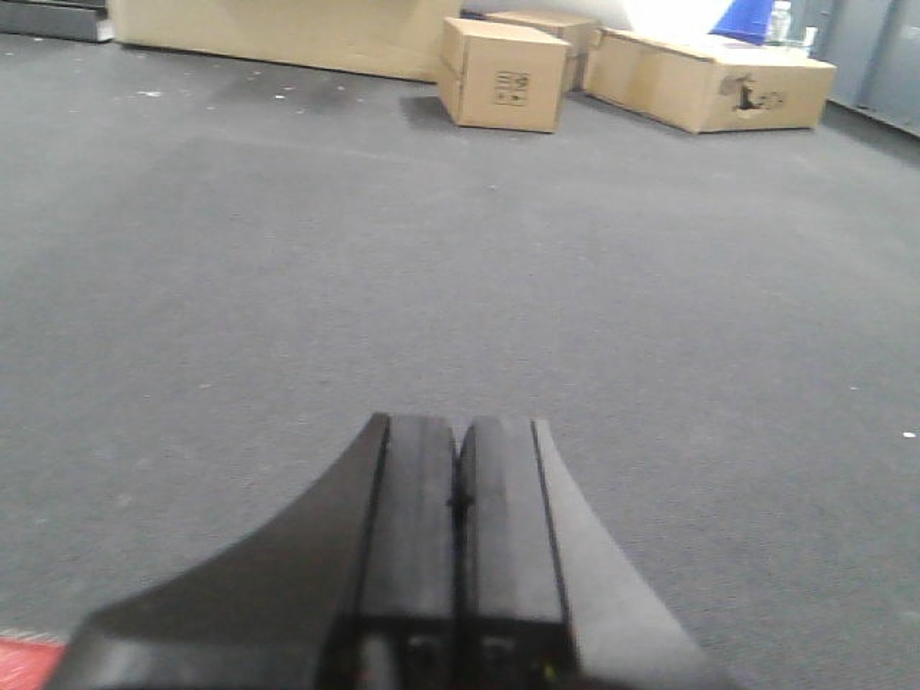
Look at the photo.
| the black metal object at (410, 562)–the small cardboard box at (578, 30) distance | 103.8 cm |
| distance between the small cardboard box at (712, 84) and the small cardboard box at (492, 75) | 29.7 cm |
